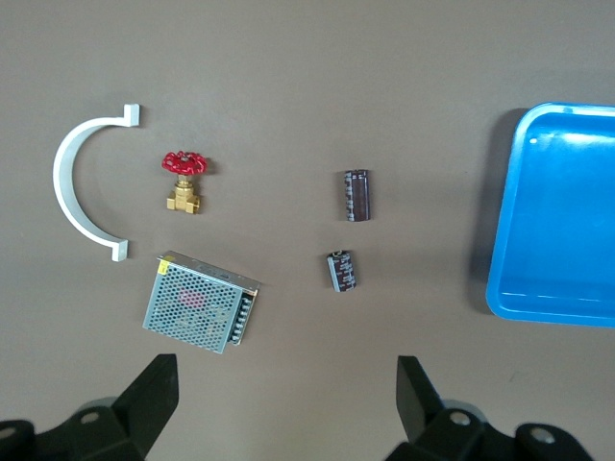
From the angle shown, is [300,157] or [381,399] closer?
[300,157]

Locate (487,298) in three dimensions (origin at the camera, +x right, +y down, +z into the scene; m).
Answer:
(0.222, 0.080, 0.464)

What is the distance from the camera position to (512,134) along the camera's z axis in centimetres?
45.2

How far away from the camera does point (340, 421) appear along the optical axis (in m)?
0.545

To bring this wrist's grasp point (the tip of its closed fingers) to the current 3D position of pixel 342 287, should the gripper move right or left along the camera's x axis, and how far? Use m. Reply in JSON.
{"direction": "right", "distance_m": 0.051}

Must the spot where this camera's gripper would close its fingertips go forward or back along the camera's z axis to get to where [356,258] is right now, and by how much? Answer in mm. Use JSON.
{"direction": "forward", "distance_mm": 328}

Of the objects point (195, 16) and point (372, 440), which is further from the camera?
point (372, 440)

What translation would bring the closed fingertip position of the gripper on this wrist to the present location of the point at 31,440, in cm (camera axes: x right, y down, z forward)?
(-6.4, -0.7, -6.6)

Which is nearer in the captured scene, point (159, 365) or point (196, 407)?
point (159, 365)

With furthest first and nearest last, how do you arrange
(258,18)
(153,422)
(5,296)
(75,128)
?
(5,296) > (75,128) > (258,18) > (153,422)

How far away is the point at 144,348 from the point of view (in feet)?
1.744

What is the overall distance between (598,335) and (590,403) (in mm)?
105

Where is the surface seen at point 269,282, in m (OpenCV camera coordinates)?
(-0.055, 0.065, 0.504)

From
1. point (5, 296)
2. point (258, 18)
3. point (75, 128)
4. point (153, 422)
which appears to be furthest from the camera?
point (5, 296)

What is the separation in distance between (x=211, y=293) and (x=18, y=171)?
11.82 inches

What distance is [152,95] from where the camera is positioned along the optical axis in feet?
1.499

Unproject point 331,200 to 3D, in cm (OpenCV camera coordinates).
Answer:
(2.6, -4.4, 47.7)

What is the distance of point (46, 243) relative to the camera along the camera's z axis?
50.2 cm

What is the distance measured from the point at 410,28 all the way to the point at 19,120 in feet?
1.627

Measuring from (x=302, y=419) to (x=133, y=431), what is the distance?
484 millimetres

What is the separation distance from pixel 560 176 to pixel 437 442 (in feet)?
1.566

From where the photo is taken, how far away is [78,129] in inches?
17.47

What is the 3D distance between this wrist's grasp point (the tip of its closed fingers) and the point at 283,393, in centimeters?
41.1

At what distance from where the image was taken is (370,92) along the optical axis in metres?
0.448

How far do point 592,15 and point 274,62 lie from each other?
36.8 centimetres

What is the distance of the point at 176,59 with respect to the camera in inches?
17.60

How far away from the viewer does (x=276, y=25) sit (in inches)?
17.15
